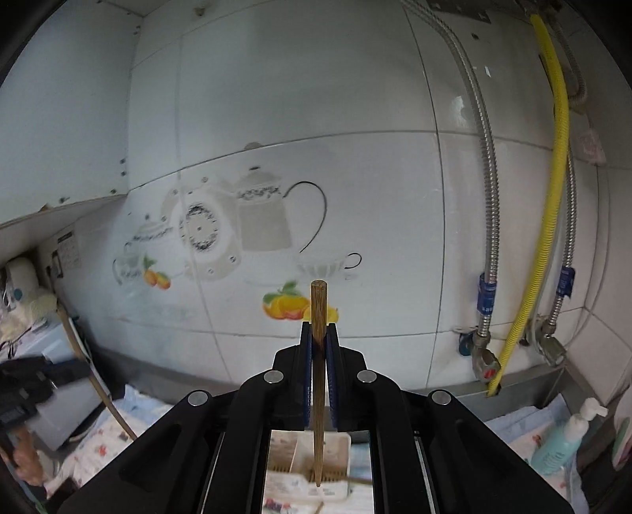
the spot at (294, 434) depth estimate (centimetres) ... 25.7
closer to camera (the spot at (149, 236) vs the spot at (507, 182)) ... spot at (507, 182)
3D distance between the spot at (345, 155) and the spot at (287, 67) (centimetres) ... 13.8
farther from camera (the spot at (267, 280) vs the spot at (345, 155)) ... spot at (267, 280)
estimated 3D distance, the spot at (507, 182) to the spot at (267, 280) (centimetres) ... 33.1
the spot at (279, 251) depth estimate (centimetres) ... 29.2
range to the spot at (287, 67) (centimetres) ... 21.6
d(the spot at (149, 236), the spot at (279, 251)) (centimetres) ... 22.4
